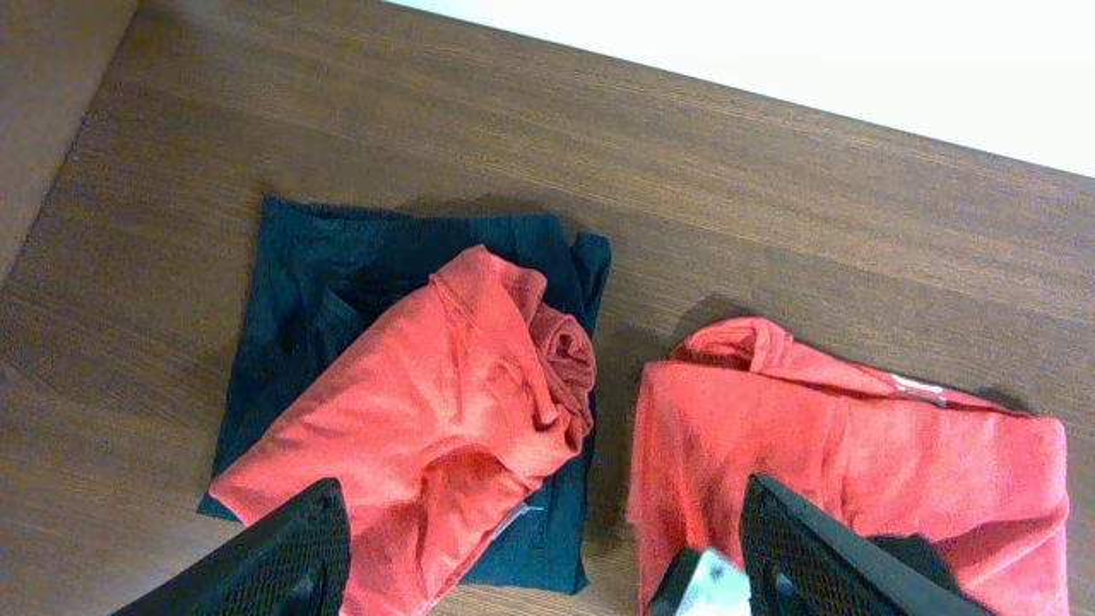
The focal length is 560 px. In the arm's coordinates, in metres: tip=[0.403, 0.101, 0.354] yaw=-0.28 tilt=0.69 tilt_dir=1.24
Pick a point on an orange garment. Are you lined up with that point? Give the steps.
Orange garment: at (442, 418)
Spot straight below the gripper: (528, 459)
Offset right in the image: about -0.061 m
Offset up in the image: about 0.026 m
Image right, in the arm's axes = (cos(yaw), sin(yaw)) = (cos(-0.28), sin(-0.28)) = (0.961, -0.276)
Image up, in the arm's axes = (-sin(yaw), cos(yaw)) = (0.276, 0.961)
Move = offset right * image right + offset up * image up = -0.061 * (0.961, -0.276) + 0.026 * (0.276, 0.961) = (-0.051, 0.042) m
Target = tip + move = (0.403, 0.101) + (-0.051, 0.042) = (0.352, 0.143) m
Distance to move = sqrt((-0.051)^2 + 0.042^2) = 0.066 m
Lined up (within 0.02 m)? 0.066 >= 0.02, so no
